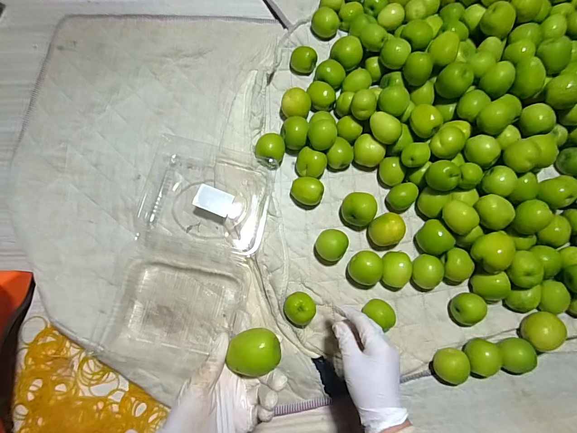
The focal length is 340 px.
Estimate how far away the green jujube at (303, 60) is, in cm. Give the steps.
Edge pixels: (303, 46), (303, 75)
True size: about 5.6 cm
Apparent size = 75 - 46 = 29 px
Distance from the camera = focal length * true size / apparent size = 340 * 5.6 / 29 = 65.7 cm
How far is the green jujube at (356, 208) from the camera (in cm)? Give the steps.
Edge pixels: (339, 210), (377, 210)
True size: about 6.4 cm
Apparent size = 377 - 339 = 38 px
Distance from the camera = focal length * true size / apparent size = 340 * 6.4 / 38 = 57.3 cm
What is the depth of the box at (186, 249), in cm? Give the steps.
Edge pixels: (206, 143), (148, 360)
True size: about 36.4 cm
Apparent size = sqrt((206 - 148)^2 + (360 - 143)^2) = 225 px
Distance from the camera = focal length * true size / apparent size = 340 * 36.4 / 225 = 55.0 cm
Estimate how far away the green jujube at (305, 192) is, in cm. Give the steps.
Edge pixels: (290, 191), (324, 191)
True size: about 5.8 cm
Apparent size = 324 - 290 = 34 px
Distance from the camera = focal length * true size / apparent size = 340 * 5.8 / 34 = 58.0 cm
